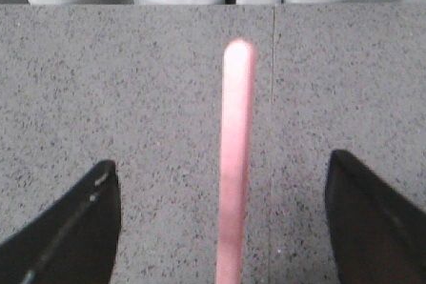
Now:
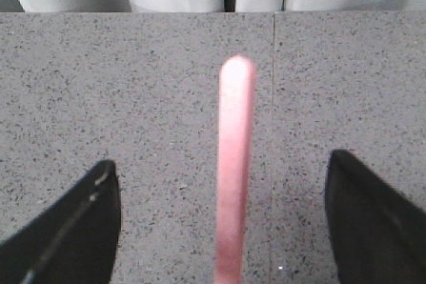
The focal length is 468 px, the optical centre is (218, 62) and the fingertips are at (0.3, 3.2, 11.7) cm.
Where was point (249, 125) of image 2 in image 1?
[250, 111]
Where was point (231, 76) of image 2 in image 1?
[233, 61]
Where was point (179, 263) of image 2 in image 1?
[182, 247]
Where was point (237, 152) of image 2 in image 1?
[239, 138]
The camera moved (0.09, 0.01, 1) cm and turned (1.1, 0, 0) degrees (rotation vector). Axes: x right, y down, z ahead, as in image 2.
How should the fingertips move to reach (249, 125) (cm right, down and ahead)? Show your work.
In image 1: (250, 111)
Lens distortion: small
Corrected for the turn = (250, 111) rotated by (-1.1, 0, 0) degrees = (250, 120)
Parallax in y = 120 - 125 = -5 px, too small to triangulate
Depth by eye ≈ 11.9 cm
Right of the camera = (x - centre x) × depth / focal length = (249 - 218) × 11.9 / 468 = 0.8 cm
Down from the camera = (y - centre y) × depth / focal length = (125 - 62) × 11.9 / 468 = 1.6 cm
Offset = (right, down, depth) - fingertips = (0.8, 1.6, 11.9) - (0.3, 3.2, 11.7) = (0.5, -1.6, 0.2) cm
Between the fingers? maybe
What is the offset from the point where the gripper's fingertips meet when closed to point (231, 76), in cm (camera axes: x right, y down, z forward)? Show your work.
In image 1: (233, 61)
Lens distortion: small
Corrected for the turn = (233, 61) rotated by (-1.1, 0, 0) degrees = (233, 70)
Parallax in y = 70 - 76 = -6 px, too small to triangulate
Depth by eye ≈ 11.5 cm
Right of the camera = (x - centre x) × depth / focal length = (231 - 218) × 11.5 / 468 = 0.3 cm
Down from the camera = (y - centre y) × depth / focal length = (76 - 62) × 11.5 / 468 = 0.3 cm
Offset = (right, down, depth) - fingertips = (0.3, 0.3, 11.5) - (0.3, 3.2, 11.7) = (0.0, -2.9, -0.2) cm
Between the fingers? no
